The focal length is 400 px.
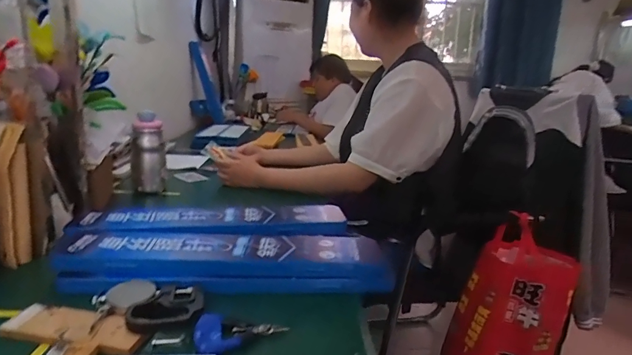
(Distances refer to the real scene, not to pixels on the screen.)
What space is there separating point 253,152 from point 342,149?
31.8 centimetres

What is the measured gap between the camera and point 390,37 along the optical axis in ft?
3.916

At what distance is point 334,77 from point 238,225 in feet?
6.501

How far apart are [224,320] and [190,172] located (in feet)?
2.604

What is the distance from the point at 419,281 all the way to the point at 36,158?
0.898 m

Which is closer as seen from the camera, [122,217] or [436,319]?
[122,217]

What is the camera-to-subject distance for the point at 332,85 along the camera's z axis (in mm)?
2558

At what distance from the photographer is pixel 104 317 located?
0.452 meters

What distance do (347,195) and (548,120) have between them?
57.6 centimetres

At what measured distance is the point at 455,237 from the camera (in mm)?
1050

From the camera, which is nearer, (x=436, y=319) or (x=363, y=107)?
(x=363, y=107)

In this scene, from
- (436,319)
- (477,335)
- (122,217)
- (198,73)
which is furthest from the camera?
(198,73)

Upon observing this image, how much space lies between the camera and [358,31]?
122.3 cm

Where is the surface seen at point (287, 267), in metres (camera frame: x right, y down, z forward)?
(-0.038, 0.122, 0.541)

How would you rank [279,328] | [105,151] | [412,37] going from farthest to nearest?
[412,37] > [105,151] > [279,328]

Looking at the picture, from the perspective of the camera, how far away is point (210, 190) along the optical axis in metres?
1.075

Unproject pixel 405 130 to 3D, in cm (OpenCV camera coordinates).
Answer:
(21.7, -11.5, 96.9)

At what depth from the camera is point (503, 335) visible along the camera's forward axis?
39.70 inches

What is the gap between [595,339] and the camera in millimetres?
1588

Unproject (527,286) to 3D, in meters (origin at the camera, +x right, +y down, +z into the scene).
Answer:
(0.525, 0.270, 0.989)

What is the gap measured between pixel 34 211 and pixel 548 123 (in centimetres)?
116.0

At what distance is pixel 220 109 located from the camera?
256.6 centimetres

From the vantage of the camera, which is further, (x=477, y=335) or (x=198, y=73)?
(x=198, y=73)
